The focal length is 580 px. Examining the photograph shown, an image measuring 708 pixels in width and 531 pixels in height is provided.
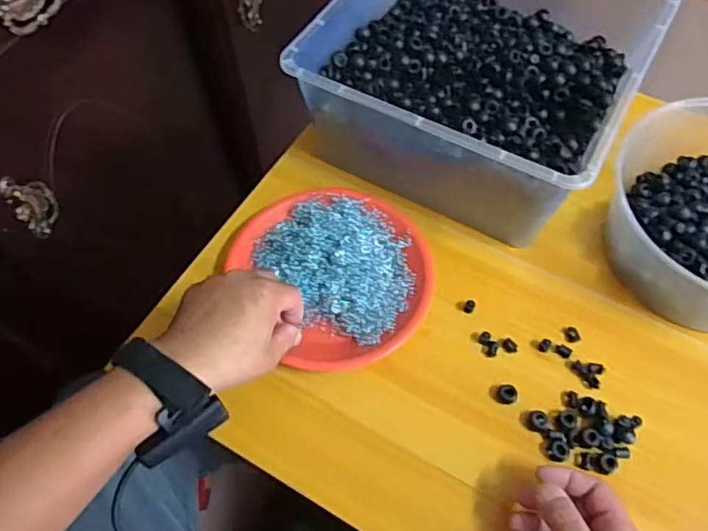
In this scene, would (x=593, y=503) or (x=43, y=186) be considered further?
(x=43, y=186)

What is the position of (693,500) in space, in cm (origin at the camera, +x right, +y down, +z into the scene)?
(27.6, 19.1, 47.0)

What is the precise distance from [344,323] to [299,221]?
0.368ft

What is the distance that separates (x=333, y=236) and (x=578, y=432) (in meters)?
0.28

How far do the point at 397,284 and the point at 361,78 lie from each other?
0.717ft

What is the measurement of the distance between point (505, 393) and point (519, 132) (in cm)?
24.6

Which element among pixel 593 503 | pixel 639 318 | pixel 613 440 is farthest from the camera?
pixel 639 318

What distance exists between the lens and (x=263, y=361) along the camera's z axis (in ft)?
1.44

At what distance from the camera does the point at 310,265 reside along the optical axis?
54.9 centimetres

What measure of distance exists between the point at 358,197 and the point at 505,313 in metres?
0.19

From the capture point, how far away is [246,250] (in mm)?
577

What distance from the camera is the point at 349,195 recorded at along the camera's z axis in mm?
599

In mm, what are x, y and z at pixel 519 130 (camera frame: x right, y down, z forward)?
(160, -130, 558)

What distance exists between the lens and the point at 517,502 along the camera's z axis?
46.7 cm

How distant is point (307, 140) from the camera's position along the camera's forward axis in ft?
2.15

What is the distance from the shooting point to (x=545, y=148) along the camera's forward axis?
546mm

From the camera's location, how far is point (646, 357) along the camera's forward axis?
52.7cm

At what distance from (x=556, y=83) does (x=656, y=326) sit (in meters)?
0.26

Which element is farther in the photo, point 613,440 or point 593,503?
point 613,440

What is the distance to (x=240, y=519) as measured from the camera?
902 millimetres

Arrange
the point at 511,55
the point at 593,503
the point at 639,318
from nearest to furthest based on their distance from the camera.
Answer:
the point at 593,503, the point at 639,318, the point at 511,55

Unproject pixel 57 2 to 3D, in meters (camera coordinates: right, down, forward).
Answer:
(-0.257, -0.227, 0.500)

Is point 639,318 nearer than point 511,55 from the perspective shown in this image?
Yes
